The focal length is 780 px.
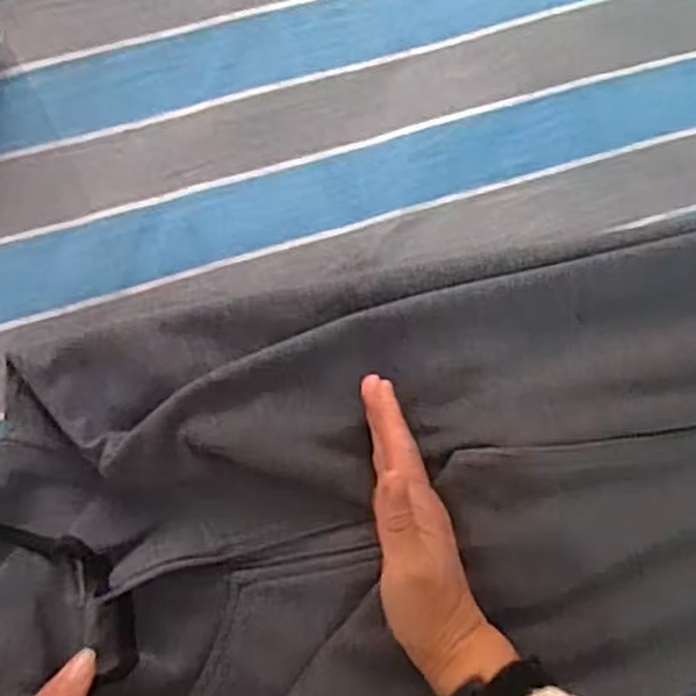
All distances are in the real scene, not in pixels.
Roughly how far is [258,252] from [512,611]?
0.936ft

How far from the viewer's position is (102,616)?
50.3cm

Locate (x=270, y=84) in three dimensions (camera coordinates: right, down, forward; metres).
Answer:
(-0.046, -0.179, 0.559)

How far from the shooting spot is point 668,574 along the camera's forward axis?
48.5 centimetres

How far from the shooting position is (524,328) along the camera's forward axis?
1.676ft

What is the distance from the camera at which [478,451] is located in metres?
0.501

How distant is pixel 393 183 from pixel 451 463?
196mm

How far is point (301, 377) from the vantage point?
0.519 m

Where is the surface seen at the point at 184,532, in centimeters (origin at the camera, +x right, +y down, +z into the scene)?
(-9.5, 11.5, 51.5)

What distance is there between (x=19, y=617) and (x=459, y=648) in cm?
25.2

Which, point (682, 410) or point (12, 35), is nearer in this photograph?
point (682, 410)

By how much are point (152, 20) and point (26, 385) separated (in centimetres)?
25.8

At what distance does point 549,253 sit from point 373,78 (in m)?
0.171

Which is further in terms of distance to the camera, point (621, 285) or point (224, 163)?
point (224, 163)

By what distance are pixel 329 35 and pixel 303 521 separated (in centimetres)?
33.0

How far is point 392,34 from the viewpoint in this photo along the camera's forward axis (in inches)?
21.72

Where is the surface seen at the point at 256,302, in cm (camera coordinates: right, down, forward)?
(-5.4, -2.9, 53.2)

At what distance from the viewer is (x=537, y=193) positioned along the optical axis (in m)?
0.534

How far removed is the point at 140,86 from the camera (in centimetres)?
56.9

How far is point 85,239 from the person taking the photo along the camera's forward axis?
0.559 m
